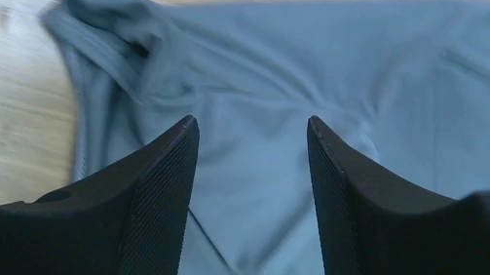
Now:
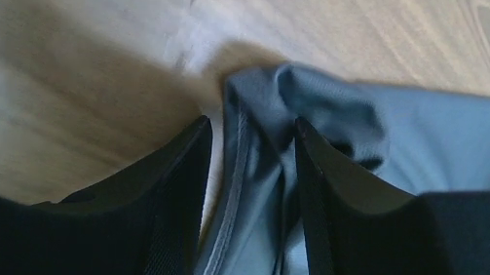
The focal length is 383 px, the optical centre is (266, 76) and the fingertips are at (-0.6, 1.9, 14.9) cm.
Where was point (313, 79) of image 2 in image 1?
out of view
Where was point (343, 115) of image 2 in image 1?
[134, 19]
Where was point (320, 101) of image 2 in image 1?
[110, 12]
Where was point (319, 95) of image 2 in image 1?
[105, 7]
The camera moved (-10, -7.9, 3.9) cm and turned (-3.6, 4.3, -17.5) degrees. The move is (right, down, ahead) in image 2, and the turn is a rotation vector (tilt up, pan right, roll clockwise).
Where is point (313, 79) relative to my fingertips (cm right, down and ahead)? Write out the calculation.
Same point in image 1: out of view, so can't triangulate
Depth by eye ≈ 14.2 cm
Right of the camera = (x − centre x) × depth / focal length = (313 − 266) × 14.2 / 383 = 1.7 cm
Down from the camera = (y − centre y) × depth / focal length = (79 − 76) × 14.2 / 383 = 0.1 cm
Offset = (right, down, depth) − fingertips = (1.7, 0.1, 14.2) − (-0.6, 1.9, 14.9) = (2.3, -1.8, -0.7) cm
Between the fingers? maybe
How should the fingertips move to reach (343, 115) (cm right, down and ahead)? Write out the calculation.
Same point in image 1: (134, 19)
Lens distortion: small
With the camera's turn undone = (134, 19) rotated by (3.6, -4.3, 17.5) degrees = (127, -51)
Disparity in x = 127 − 343 = -216 px
Pixels from centre = 127 − 266 = -139 px
Depth = (focal length × move right − pixels from centre × move ahead) / disparity = (383 × (-10) − (-139) × 3.9) / (-216) = (-3830 − (-542.1)) / (-216) = -3287.9 / (-216) = 15.2 cm
Right of the camera = (x − centre x) × depth / focal length = (343 − 266) × 15.2 / 383 = 3.1 cm
Down from the camera = (y − centre y) × depth / focal length = (115 − 76) × 15.2 / 383 = 1.5 cm
Offset = (right, down, depth) − fingertips = (3.1, 1.5, 15.2) − (-0.6, 1.9, 14.9) = (3.7, -0.4, 0.3) cm
Between the fingers? maybe
